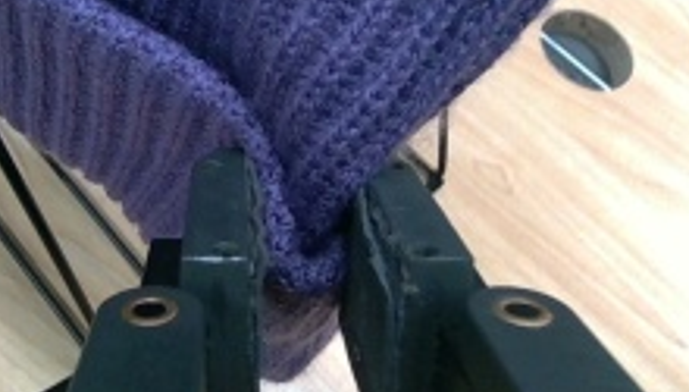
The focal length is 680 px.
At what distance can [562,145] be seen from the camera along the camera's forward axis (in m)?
0.33

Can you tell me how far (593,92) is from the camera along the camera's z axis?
13.84 inches

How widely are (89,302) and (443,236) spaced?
196 mm

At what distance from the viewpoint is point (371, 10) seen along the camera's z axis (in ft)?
0.24

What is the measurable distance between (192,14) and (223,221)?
32mm

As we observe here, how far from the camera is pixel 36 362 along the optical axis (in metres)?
0.23

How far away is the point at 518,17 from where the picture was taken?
0.245ft

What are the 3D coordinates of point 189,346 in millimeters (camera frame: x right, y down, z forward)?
(-14, 14, 61)

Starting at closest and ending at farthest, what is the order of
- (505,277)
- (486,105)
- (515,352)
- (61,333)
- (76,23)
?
(515,352) < (76,23) < (61,333) < (505,277) < (486,105)

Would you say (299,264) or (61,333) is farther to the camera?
(61,333)

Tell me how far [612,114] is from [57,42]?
1.011 feet

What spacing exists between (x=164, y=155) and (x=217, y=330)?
3.8cm

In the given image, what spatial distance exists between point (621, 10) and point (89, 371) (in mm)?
383

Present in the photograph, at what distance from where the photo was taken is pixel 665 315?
309mm

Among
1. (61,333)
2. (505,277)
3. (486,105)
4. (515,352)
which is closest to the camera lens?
(515,352)

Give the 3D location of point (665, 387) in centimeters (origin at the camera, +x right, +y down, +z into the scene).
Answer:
(12.5, 7.5, 29.5)

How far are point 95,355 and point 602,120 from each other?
32.4 cm

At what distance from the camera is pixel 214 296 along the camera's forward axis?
0.234ft

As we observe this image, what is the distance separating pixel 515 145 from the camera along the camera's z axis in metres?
0.32

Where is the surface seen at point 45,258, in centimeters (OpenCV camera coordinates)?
(-11.2, 2.4, 24.3)

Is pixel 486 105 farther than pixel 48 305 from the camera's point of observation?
Yes

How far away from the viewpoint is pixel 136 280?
0.818 feet

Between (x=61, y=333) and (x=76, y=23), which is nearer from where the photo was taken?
(x=76, y=23)
